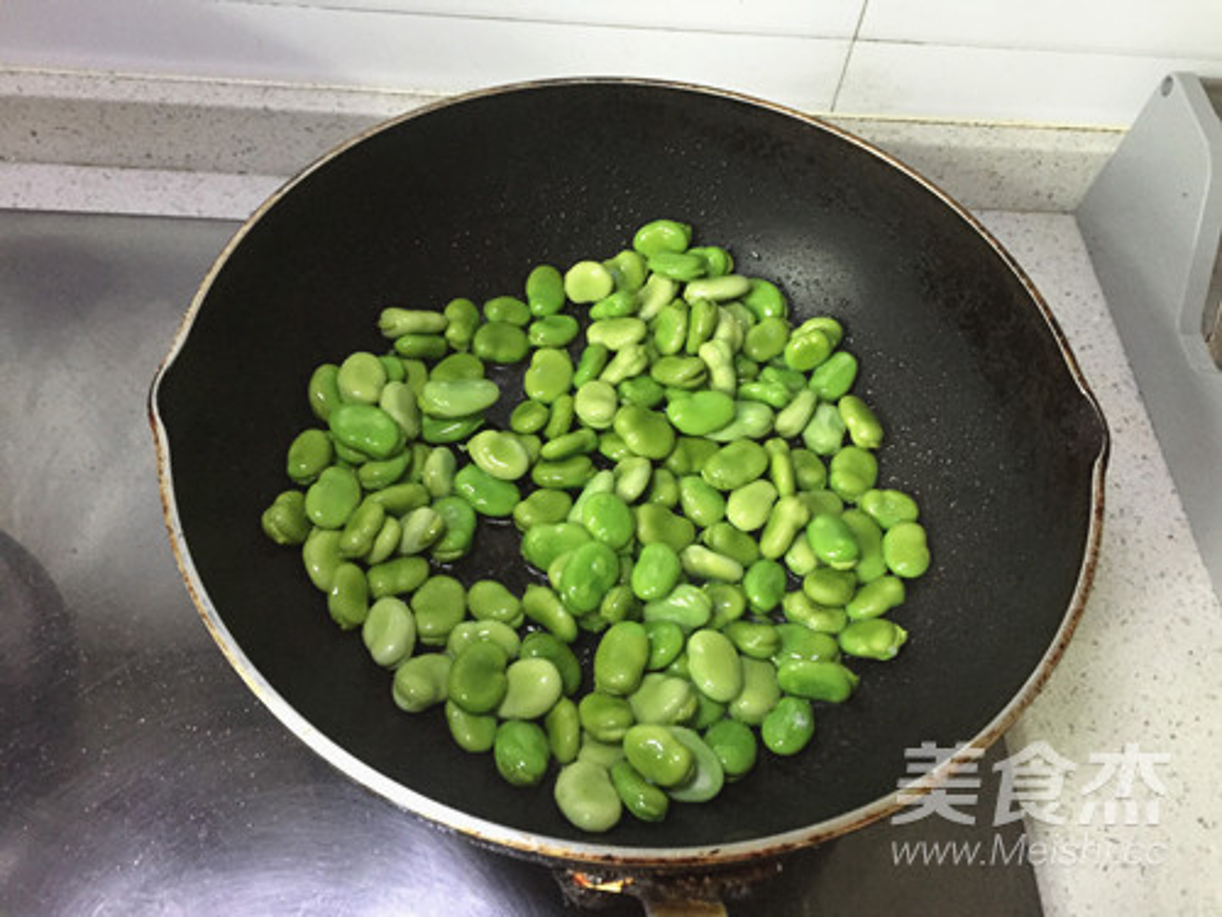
**how long the green broad bean at [817, 681] in real life**
Measured end to end, the green broad bean at [817, 681] is approximately 0.025 metres.

**Can the hand, opened 0.27 metres, get around the pile of broad beans? True or false?**
True

**what depth is the pile of broad beans at**
The camera depth at the pile of broad beans is 0.549 metres.

**Checking: how far is the green broad bean at [817, 681] from my camera right now?**
The range from the camera to the green broad bean at [817, 681] is 0.527 metres.

